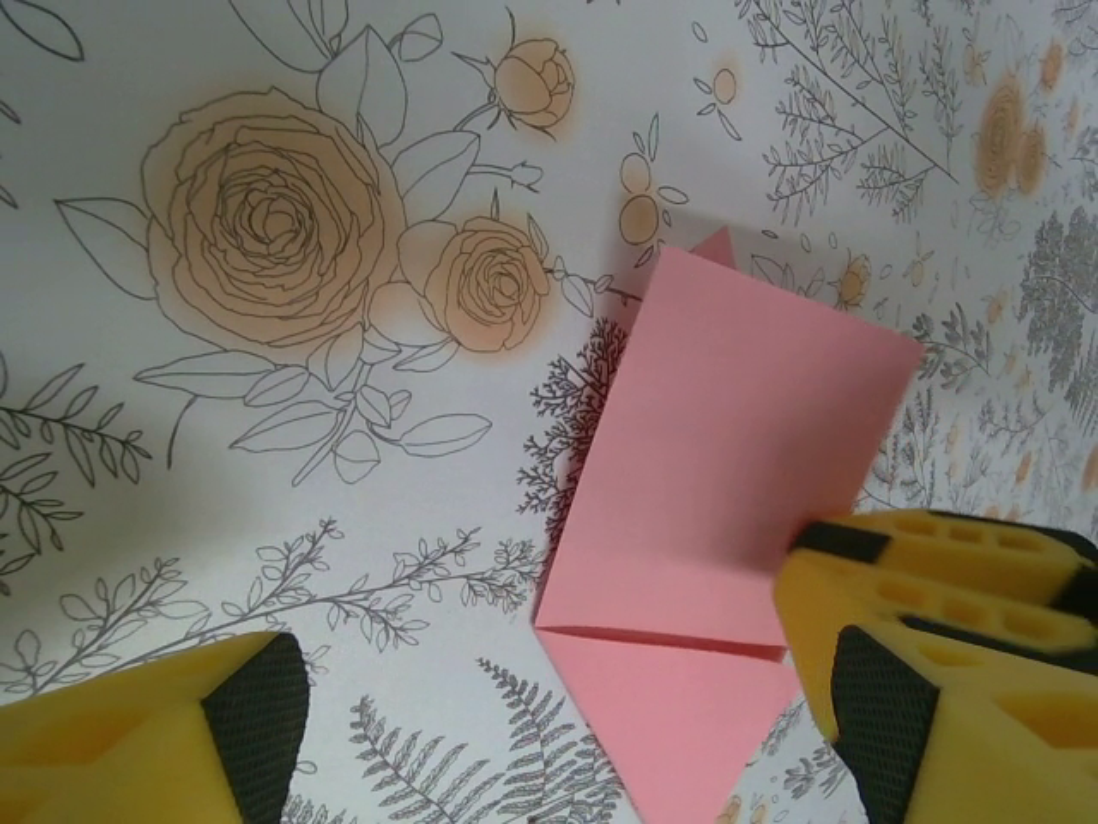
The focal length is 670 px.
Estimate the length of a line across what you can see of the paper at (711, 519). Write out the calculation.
True size ≈ 14.0 cm
Edge pixels: (619, 770), (794, 295)
Size in the image = sqrt((794 - 619)^2 + (770 - 295)^2) = 506 px
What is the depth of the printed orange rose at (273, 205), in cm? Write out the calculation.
True size ≈ 4.0 cm
Edge pixels: (213, 343), (315, 112)
Size in the image = sqrt((315 - 213)^2 + (343 - 112)^2) = 253 px
Distance from the camera = focal length * true size / size in the image = 670 * 4.0 / 253 = 10.6 cm
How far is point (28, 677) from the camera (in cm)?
9.7
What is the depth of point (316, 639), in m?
0.125
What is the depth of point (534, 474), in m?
0.151
